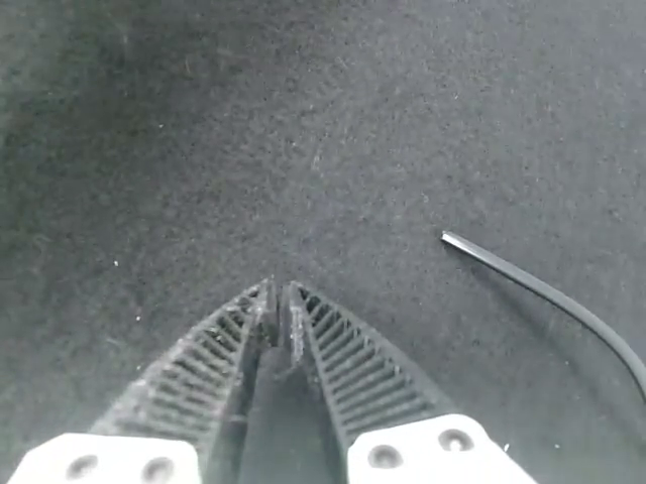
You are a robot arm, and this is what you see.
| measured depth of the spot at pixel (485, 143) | 0.178 m |
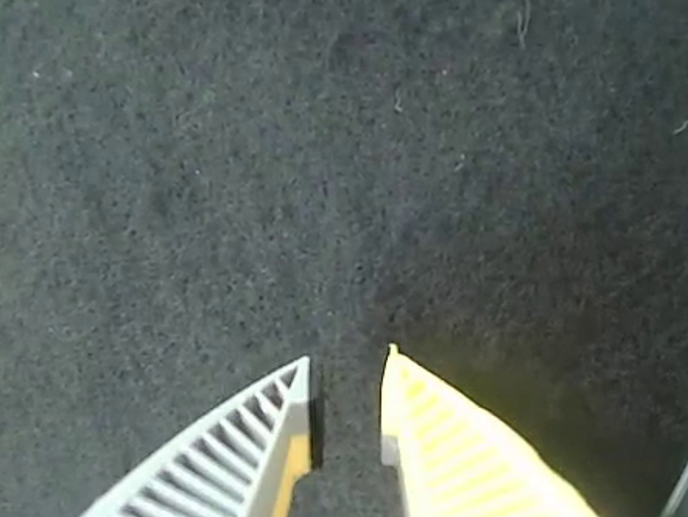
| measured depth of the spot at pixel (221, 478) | 0.095 m |
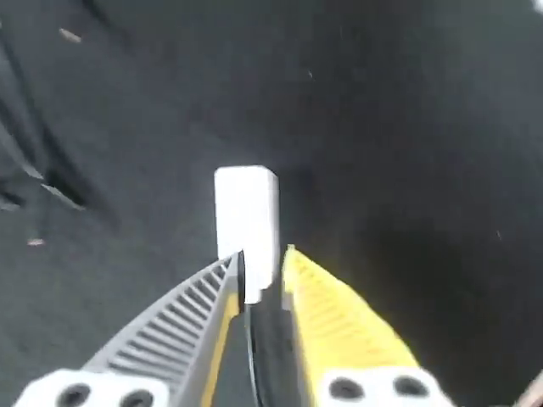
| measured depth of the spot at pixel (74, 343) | 0.188 m |
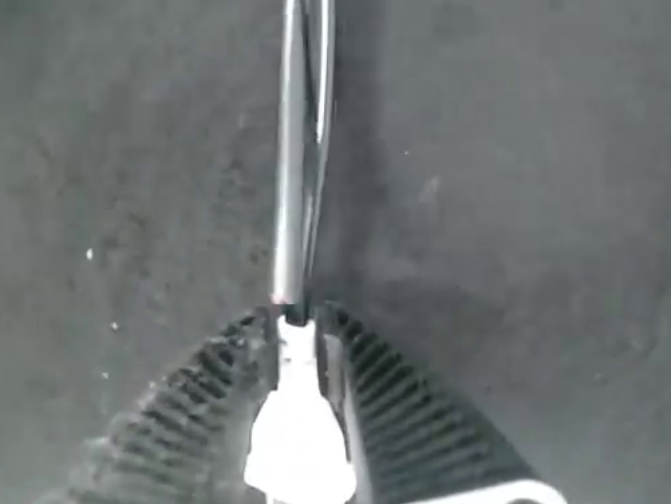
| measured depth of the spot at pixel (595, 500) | 0.162 m |
